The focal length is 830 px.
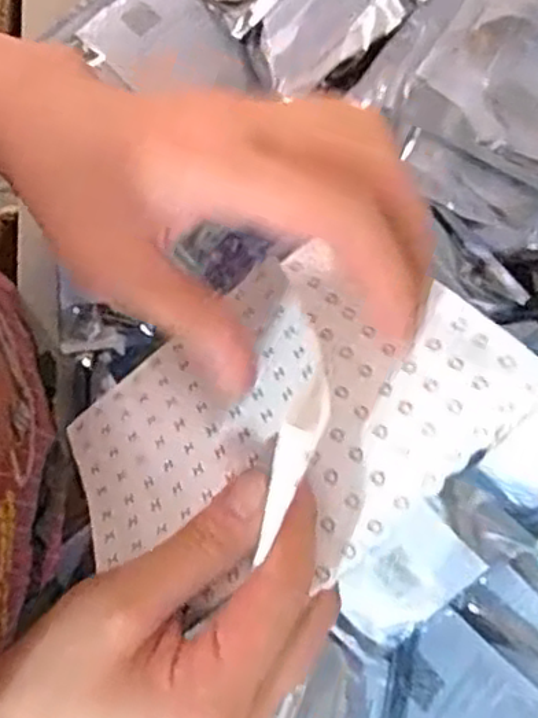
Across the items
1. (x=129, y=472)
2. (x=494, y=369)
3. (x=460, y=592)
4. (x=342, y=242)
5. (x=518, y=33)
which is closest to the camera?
(x=342, y=242)

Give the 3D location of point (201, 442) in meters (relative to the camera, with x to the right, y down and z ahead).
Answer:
(-0.027, 0.032, 0.328)

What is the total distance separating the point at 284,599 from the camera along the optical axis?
282 mm

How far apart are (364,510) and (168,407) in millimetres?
96

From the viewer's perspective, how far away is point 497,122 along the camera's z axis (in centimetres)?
43.2

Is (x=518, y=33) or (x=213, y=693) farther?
(x=518, y=33)

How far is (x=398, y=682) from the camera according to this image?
501 mm

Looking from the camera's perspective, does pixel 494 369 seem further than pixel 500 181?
No

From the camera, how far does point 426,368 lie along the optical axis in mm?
309

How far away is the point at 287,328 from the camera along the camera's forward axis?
0.32 meters

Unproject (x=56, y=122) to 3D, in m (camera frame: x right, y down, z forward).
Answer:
(-0.074, -0.083, 0.279)

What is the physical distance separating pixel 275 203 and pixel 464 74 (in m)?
0.23

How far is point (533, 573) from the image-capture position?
0.47 m

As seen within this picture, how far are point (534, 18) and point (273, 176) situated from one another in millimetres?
258

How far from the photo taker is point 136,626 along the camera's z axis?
27.1 cm

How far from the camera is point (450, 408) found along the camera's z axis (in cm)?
30.0

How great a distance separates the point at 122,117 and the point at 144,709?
190 mm

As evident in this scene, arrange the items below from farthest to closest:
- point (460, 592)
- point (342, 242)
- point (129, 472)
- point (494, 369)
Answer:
1. point (460, 592)
2. point (129, 472)
3. point (494, 369)
4. point (342, 242)

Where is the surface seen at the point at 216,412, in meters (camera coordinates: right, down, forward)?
(-0.022, 0.021, 0.331)

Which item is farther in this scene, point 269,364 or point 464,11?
point 464,11

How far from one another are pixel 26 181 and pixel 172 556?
0.14 meters

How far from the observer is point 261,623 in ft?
0.90

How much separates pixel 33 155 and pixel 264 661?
18.5cm
